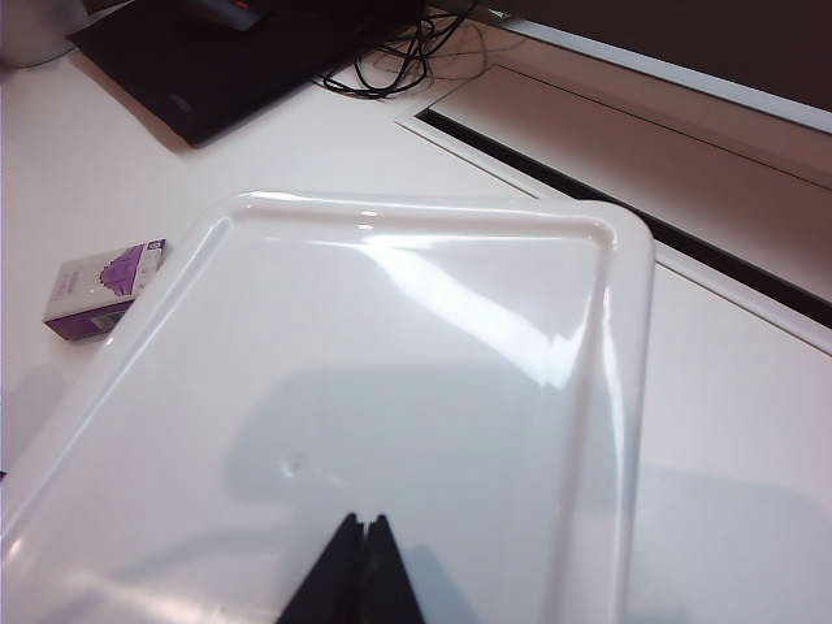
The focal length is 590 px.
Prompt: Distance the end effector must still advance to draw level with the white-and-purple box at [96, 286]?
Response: 269 mm more.

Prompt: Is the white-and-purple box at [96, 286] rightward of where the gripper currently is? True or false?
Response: False.

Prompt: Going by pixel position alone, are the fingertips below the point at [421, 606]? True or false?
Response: False.

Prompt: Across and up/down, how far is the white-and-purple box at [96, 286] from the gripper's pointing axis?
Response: Move 208 mm to the left and 106 mm down.

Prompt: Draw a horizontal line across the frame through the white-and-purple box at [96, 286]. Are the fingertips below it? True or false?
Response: True.

